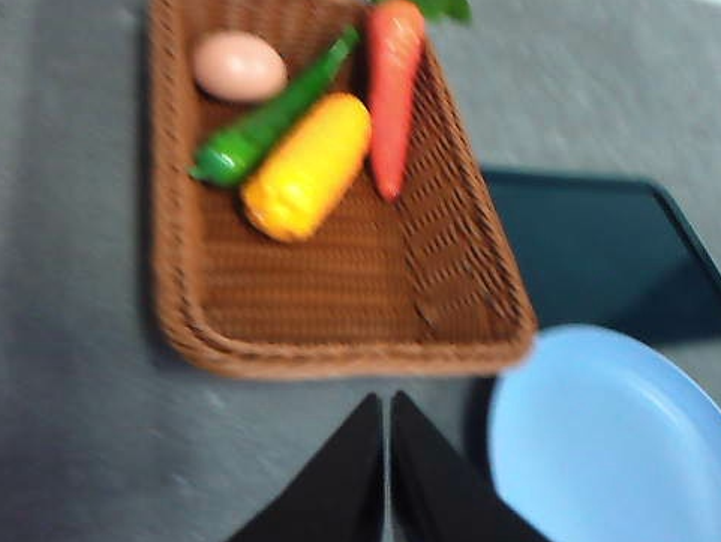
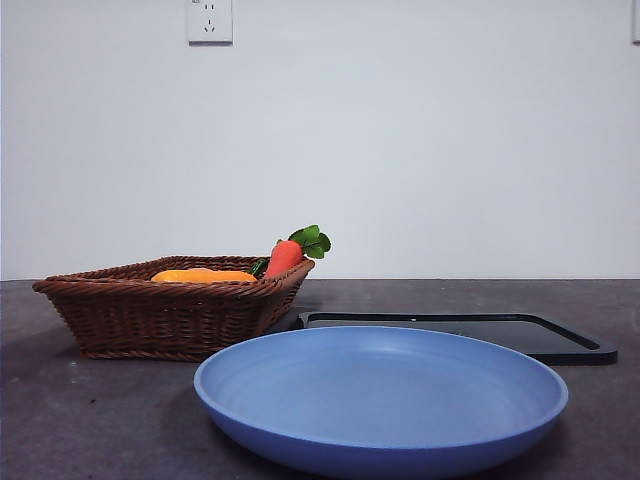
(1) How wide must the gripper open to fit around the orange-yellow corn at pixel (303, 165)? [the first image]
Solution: 0.048m.
